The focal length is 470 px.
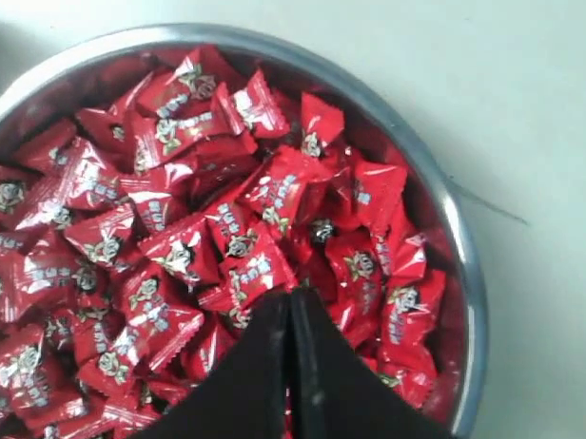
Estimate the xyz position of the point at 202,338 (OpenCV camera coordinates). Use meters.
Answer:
(-0.037, 0.049, 0.195)

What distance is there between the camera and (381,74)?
0.660 ft

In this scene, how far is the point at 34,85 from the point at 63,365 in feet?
0.397

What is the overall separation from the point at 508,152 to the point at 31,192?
204 mm

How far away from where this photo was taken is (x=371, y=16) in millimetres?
199

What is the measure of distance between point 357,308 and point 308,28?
122mm

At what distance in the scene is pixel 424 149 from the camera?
16.7cm

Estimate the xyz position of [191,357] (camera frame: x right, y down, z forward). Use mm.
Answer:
(-42, 57, 196)

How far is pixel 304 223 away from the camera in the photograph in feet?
0.604

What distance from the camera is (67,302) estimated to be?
193 millimetres

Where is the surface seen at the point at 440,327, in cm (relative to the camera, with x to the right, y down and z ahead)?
(6.0, 4.3, 19.2)

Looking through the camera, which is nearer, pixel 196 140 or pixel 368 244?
pixel 196 140

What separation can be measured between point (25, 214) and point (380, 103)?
156 millimetres

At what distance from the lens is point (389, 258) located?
190 millimetres

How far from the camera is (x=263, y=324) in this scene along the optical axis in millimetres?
97

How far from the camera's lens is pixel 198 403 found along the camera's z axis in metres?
0.070

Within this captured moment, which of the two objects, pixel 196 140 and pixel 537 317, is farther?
pixel 537 317

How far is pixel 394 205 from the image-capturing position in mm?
182

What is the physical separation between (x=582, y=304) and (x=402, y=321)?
3.14 inches
